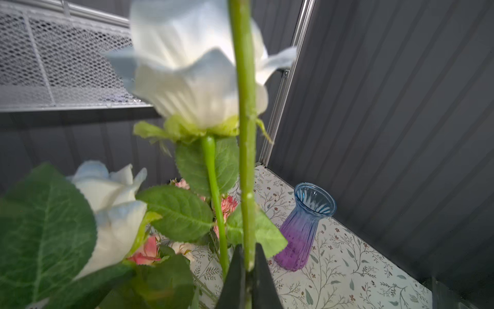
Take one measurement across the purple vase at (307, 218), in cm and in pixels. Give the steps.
True span ≈ 23.1 cm
Edge pixels: (289, 269), (319, 187)
Span in pixels = √((319 - 289)² + (269 - 187)²) = 87 px
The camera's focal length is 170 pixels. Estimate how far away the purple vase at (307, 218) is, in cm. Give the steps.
Distance = focal length · true span / span in pixels = 170 · 23.1 / 87 = 45.1 cm
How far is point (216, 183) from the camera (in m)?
0.111
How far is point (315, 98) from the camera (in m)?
0.699
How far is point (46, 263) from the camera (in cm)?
7.1
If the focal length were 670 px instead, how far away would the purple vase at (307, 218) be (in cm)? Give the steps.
Distance = focal length · true span / span in pixels = 670 · 23.1 / 87 = 177.9 cm
